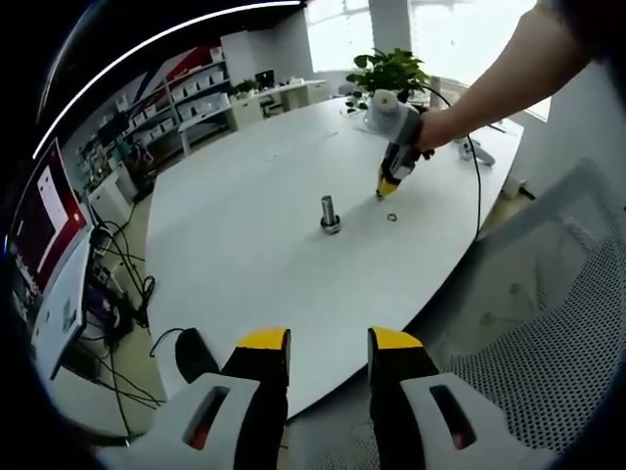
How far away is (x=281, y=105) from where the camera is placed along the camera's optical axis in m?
3.831

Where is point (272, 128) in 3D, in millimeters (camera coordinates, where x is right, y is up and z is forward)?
(-259, 530, 882)

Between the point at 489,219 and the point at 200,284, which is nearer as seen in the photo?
the point at 200,284

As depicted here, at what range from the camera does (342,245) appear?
34.7cm

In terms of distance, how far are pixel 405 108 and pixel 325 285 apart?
0.288 meters

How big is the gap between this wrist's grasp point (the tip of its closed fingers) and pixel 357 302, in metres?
0.164

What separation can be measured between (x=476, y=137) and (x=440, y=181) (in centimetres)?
52.8

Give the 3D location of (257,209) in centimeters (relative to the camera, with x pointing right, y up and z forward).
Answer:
(-15.4, 6.6, 44.7)

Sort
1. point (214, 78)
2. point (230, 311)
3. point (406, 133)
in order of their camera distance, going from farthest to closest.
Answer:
point (214, 78), point (230, 311), point (406, 133)

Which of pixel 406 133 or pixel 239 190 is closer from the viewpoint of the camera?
pixel 406 133

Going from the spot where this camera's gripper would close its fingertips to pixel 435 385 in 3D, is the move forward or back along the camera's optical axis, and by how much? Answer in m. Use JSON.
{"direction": "back", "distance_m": 0.072}

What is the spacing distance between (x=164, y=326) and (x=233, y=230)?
24.9cm

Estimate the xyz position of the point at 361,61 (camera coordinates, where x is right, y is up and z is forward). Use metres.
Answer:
(0.174, 0.865, 0.728)

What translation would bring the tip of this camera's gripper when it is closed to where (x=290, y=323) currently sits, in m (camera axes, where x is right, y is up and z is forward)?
(-0.046, -0.068, 0.143)

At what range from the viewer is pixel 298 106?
315.1cm

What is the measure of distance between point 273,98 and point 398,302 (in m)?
4.850

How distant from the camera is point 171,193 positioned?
24.15 inches

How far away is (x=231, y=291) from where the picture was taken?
12.27 inches

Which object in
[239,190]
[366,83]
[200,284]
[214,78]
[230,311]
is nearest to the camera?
[230,311]

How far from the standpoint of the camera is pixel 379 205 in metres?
0.404

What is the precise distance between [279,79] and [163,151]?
3414 mm

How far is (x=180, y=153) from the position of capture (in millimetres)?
3782

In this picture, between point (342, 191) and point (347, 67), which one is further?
point (347, 67)

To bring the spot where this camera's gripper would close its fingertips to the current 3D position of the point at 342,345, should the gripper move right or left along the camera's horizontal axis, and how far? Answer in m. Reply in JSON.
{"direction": "right", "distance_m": 0.024}

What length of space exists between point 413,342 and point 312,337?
0.195 meters

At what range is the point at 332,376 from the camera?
8.38 inches

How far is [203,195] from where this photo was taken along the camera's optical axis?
541mm
